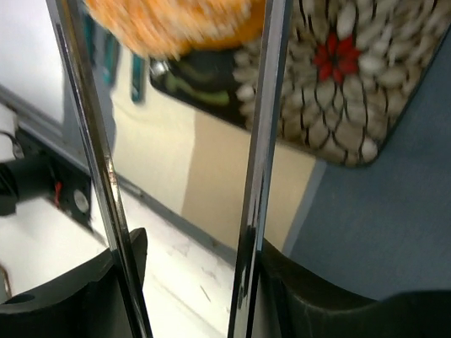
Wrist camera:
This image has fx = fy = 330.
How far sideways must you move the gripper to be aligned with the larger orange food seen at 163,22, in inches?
left 0.6 inches
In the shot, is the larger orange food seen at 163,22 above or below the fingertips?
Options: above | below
above
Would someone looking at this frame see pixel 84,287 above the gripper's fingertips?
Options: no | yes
no
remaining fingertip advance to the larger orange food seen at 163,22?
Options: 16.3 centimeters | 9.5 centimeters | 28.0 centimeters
9.5 centimeters
